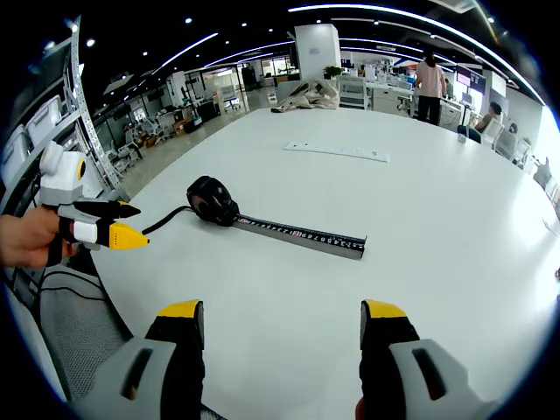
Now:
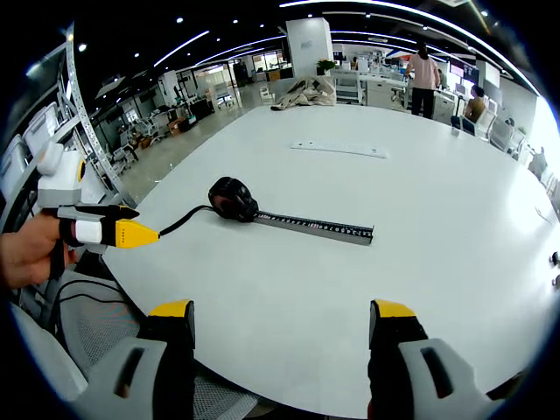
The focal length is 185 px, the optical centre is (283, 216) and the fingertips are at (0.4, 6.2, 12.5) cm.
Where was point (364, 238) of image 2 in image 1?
[355, 250]
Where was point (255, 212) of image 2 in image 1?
[235, 215]
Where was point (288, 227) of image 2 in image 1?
[270, 234]
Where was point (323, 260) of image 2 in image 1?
[309, 271]
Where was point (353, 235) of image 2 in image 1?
[342, 247]
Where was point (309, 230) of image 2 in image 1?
[292, 239]
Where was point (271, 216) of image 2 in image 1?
[251, 221]
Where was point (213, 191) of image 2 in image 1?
[190, 190]
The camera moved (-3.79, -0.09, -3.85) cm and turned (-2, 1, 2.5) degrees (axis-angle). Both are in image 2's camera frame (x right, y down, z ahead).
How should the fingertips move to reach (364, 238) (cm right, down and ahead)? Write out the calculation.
Match in image 1: (355, 250)
Lens distortion: too large to triangulate
Estimated depth ≈ 28.2 cm
Right of the camera ≈ 13.3 cm
Down from the camera ≈ 3.6 cm
From the fingertips = (right, down, depth) - fingertips = (13.3, 3.6, 28.2) - (0.4, 6.2, 12.5) = (12.9, -2.6, 15.7) cm
Between the fingers? no
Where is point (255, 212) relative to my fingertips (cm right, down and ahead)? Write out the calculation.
Match in image 1: (235, 215)
Lens distortion: small
Corrected for the turn = (235, 215) rotated by (2, -1, -2.5) degrees = (231, 211)
Disparity in x = 231 - 255 = -24 px
Pixels from centre = 231 - 283 = -52 px
Depth = (focal length × move right - pixels from centre × move ahead) / disparity = (185 × (-3.79) - (-52) × (-3.85)) / (-24) = (-701.15 - 200.2) / (-24) = -901.35 / (-24) = 37.6 cm
Right of the camera = (x - centre x) × depth / focal length = (255 - 283) × 37.6 / 185 = -5.7 cm
Down from the camera = (y - centre y) × depth / focal length = (212 - 216) × 37.6 / 185 = -0.8 cm
From the fingertips = (right, down, depth) - fingertips = (-5.7, -0.8, 37.6) - (0.4, 6.2, 12.5) = (-6.1, -7.0, 25.1) cm
Between the fingers? no
